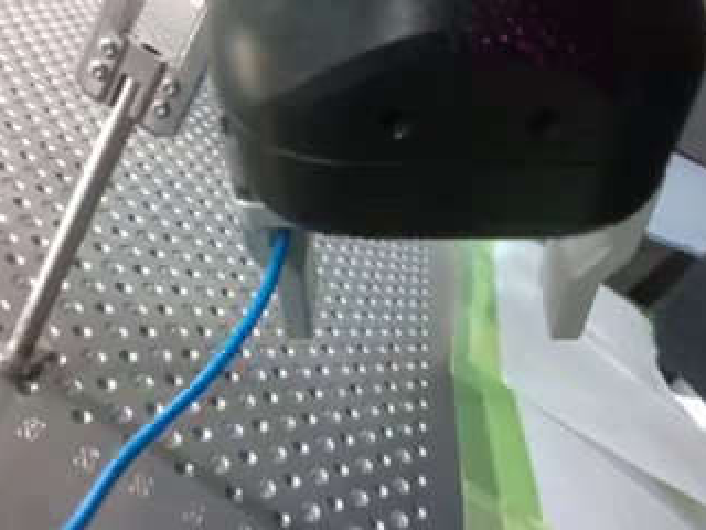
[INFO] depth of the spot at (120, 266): 31.9 centimetres
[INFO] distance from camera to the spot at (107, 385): 25.8 centimetres
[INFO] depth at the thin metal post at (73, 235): 21.6 centimetres
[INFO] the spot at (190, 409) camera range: 26.7 centimetres
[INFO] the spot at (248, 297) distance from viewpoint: 35.8 centimetres
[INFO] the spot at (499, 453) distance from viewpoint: 36.6 centimetres
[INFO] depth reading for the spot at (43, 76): 43.6 centimetres
